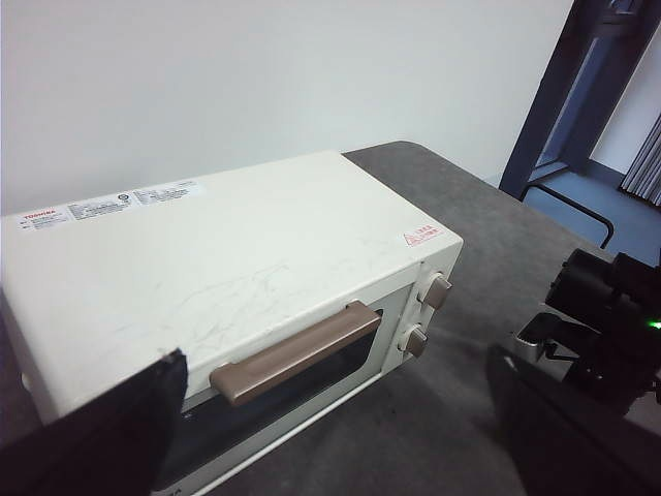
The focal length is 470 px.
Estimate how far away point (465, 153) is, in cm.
141.6
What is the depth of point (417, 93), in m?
1.089
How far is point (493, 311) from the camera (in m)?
0.710
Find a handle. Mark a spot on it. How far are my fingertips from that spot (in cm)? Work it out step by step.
Where the fingertips would meet: pixel (342, 361), depth ≈ 12.3 cm
Handle: pixel (242, 381), depth ≈ 29.9 cm
Ahead = object depth - fingertip depth = 29.9 - 12.3 = 17.6 cm
Right of the fingertips ≈ -6.2 cm
Down from the fingertips ≈ 5.5 cm
Straight-line distance = √(ahead² + right² + down²) = √(17.6² + (-6.2)² + 5.5²) = 19.5 cm
